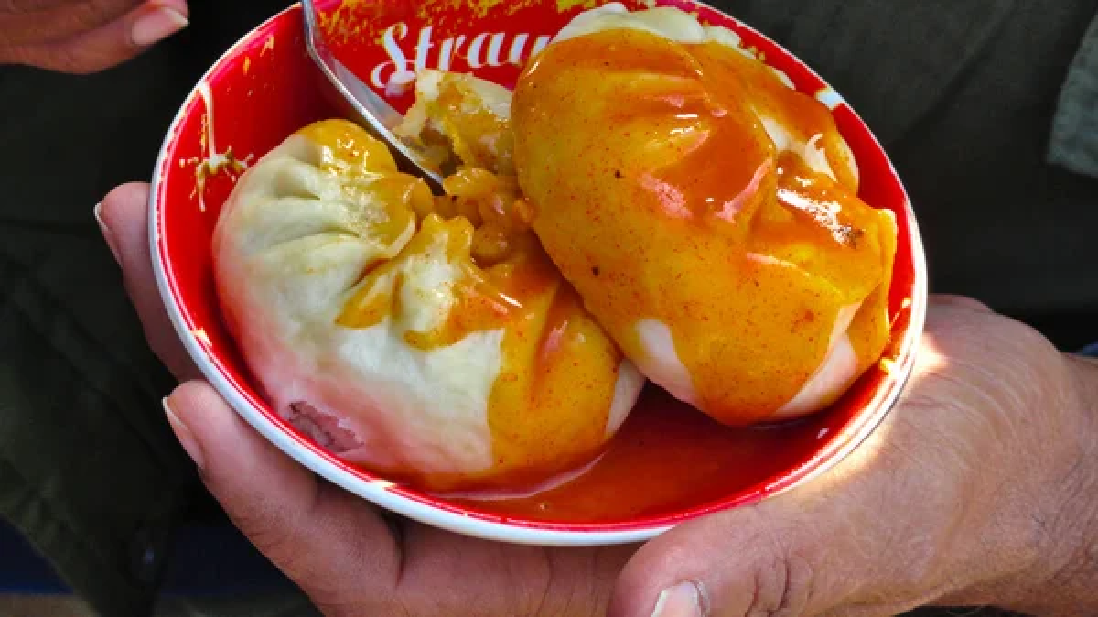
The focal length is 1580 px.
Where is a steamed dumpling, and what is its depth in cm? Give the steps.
Pixel: (412, 319)
Edge pixels: (233, 194), (602, 447)
Apparent size = sqrt((602 - 233)^2 + (447 - 194)^2) = 447 px
Real size: about 7.0 cm
Distance from the camera = focal length * real size / apparent size = 1580 * 7.0 / 447 = 24.7 cm
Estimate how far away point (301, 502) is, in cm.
24.6
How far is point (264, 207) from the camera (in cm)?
25.4
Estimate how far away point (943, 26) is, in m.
0.305
